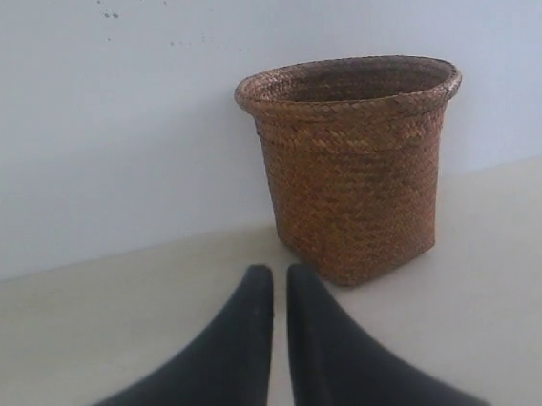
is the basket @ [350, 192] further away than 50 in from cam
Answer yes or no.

no

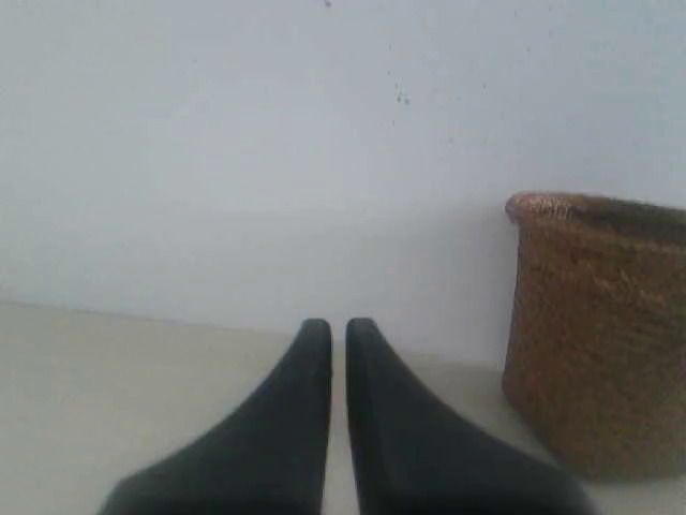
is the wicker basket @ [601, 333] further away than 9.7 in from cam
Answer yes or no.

yes

